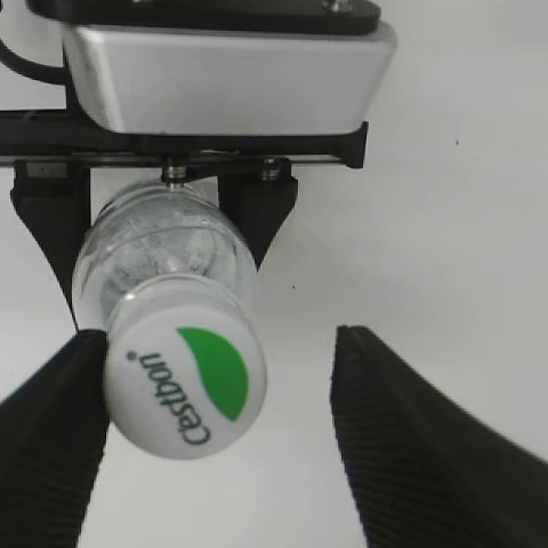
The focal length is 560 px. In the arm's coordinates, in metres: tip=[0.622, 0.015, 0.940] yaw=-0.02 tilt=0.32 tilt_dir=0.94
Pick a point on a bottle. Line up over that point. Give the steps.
Bottle: pixel (170, 311)
Going straight down, the gripper lands at: (224, 370)
Error right in the image ≈ -0.013 m
Error up in the image ≈ 0.018 m
Image right, in the arm's axes = (cos(yaw), sin(yaw)) = (cos(-0.02), sin(-0.02)) = (1.000, -0.020)
Image up, in the arm's axes = (-sin(yaw), cos(yaw)) = (0.020, 1.000)
Move = error right · image right + error up · image up = -0.013 · (1.000, -0.020) + 0.018 · (0.020, 1.000) = (-0.013, 0.018) m
New position = tip + move = (0.622, 0.015) + (-0.013, 0.018) = (0.609, 0.033) m
Length of the move = √((-0.013)² + 0.018²) = 0.022 m
Lined up to begin with (within 0.02 m)? 0.022 ≥ 0.02, so no
